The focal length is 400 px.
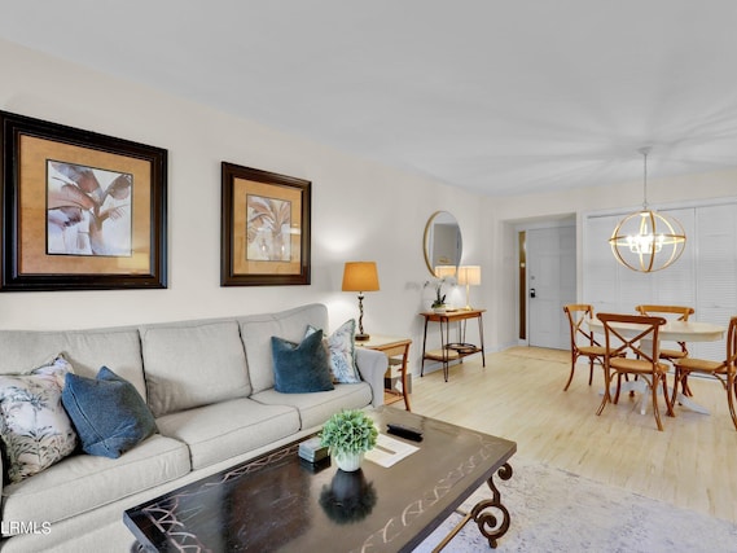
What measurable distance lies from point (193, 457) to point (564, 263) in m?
5.93

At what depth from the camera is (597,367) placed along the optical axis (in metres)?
5.06

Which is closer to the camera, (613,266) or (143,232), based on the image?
(143,232)

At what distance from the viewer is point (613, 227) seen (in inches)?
204

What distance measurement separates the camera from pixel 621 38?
2.06 metres

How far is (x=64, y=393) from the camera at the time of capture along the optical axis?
5.60ft

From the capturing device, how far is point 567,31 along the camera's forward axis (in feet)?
6.57

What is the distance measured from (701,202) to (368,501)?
5190 mm

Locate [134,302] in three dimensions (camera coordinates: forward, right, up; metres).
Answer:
(2.49, -1.47, -0.16)

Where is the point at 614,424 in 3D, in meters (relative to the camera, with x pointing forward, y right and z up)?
(3.26, 1.97, -1.18)

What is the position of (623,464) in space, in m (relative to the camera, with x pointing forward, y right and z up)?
(2.59, 1.62, -1.19)

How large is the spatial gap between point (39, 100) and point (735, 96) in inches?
166

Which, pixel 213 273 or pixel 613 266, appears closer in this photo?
pixel 213 273

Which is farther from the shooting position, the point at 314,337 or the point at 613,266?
the point at 613,266

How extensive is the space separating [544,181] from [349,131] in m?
2.94

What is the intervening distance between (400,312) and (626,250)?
10.00 feet

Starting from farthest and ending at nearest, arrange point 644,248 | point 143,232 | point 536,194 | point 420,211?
1. point 536,194
2. point 420,211
3. point 644,248
4. point 143,232

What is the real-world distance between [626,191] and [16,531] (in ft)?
19.9

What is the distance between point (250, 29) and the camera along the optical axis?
197cm

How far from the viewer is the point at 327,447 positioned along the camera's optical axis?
1612 millimetres

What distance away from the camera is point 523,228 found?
22.0 ft

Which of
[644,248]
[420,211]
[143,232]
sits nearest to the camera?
[143,232]

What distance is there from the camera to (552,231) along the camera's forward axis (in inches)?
252
